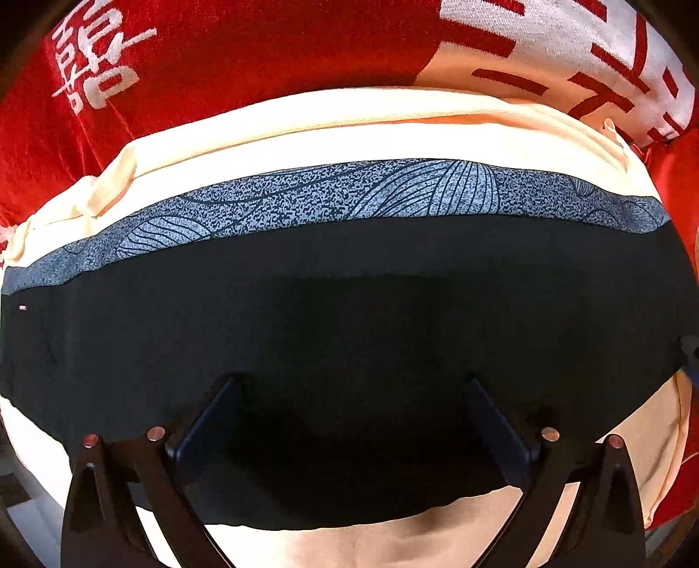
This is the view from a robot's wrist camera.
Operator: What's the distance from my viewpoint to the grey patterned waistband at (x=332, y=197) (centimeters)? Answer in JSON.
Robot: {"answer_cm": 14}
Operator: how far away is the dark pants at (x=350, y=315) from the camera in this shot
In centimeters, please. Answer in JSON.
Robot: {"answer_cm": 14}
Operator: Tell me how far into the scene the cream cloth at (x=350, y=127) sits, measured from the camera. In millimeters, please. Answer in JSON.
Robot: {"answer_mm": 147}
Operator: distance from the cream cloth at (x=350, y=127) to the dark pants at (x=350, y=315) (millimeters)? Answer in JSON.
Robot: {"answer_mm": 117}
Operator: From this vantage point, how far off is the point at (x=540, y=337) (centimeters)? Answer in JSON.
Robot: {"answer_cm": 13}
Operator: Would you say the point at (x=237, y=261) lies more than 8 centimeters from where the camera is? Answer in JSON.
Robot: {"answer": true}
